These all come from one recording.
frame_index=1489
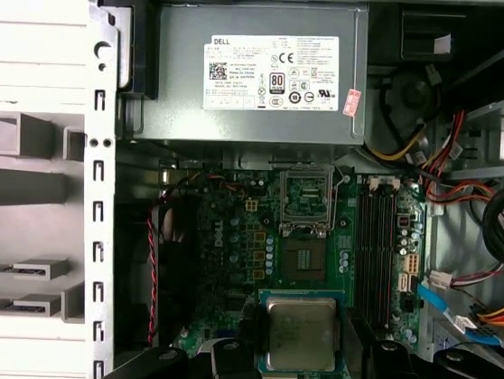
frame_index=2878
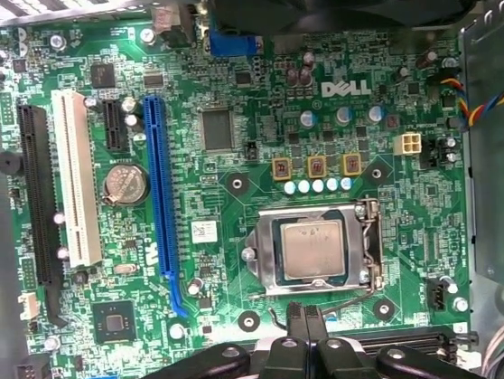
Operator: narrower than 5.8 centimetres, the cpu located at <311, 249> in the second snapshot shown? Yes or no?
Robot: yes
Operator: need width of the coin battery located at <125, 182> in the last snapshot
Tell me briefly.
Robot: Best guess: 2.3 centimetres.
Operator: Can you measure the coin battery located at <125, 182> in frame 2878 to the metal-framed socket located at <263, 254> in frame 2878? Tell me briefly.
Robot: 8.0 centimetres or so.
